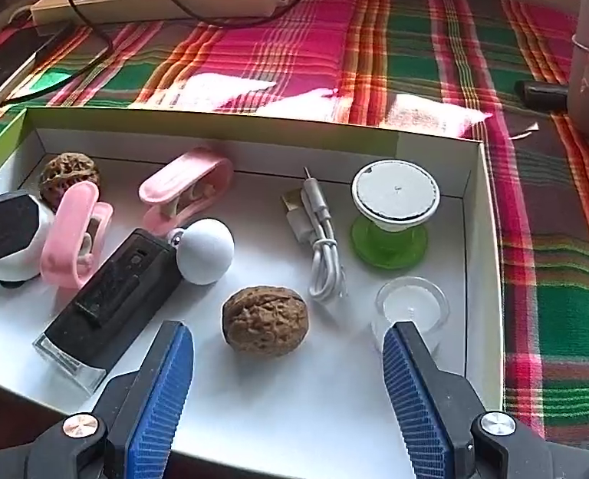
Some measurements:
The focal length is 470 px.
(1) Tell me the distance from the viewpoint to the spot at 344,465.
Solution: 14.4 centimeters.
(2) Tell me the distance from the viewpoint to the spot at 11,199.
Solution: 12.4 centimeters.
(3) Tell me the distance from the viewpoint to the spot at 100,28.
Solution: 38.1 centimeters.
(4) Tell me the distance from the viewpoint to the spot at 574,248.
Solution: 19.7 centimeters.
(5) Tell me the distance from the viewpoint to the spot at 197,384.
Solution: 16.5 centimeters.
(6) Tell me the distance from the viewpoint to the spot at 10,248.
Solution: 12.7 centimeters.
